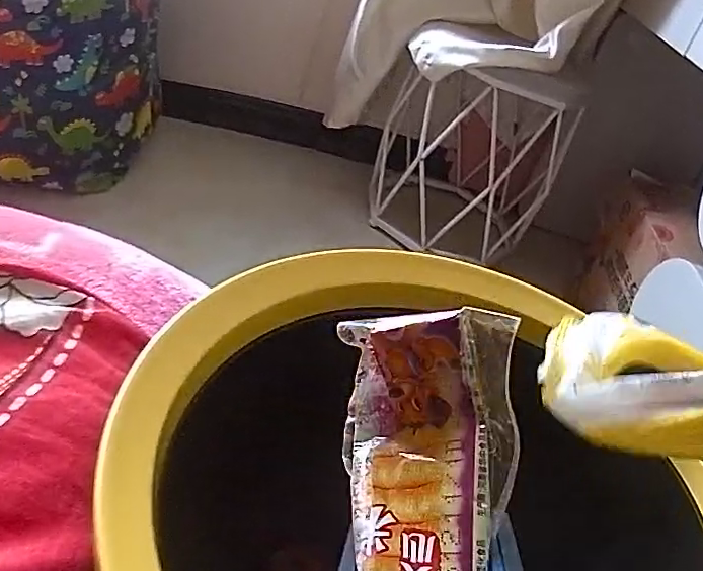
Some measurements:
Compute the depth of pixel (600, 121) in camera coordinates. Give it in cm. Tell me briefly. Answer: About 128 cm from the camera.
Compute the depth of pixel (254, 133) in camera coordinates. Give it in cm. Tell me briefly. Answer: About 147 cm from the camera.
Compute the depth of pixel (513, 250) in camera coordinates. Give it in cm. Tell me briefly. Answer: About 135 cm from the camera.
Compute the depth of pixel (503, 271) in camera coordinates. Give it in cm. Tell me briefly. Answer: About 129 cm from the camera.
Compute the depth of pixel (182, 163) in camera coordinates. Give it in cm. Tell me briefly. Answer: About 133 cm from the camera.
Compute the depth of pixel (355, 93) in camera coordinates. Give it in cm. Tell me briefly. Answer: About 124 cm from the camera.
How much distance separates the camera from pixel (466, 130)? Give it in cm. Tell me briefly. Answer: That's 131 cm.
